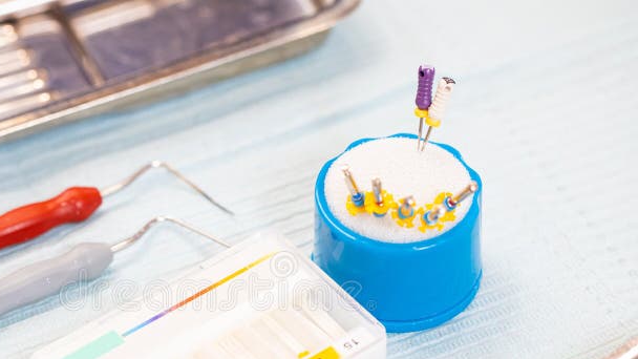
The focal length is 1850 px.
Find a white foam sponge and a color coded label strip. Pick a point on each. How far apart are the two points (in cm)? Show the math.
White foam sponge: at (398, 183), depth ≈ 42.4 cm
Color coded label strip: at (119, 339), depth ≈ 42.7 cm
Gap across the image ≈ 7.4 cm
Depth gap = 42.7 − 42.4 = 0.3 cm
Distance = √(gap across the image² + depth gap²) = √(7.4² + 0.3²) = 7.4 cm
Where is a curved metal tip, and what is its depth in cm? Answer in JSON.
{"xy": [170, 170], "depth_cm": 48.1}
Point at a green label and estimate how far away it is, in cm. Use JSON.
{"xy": [92, 350], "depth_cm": 42.5}
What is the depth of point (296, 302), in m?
0.434
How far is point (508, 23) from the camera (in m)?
0.526
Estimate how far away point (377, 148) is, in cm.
43.4
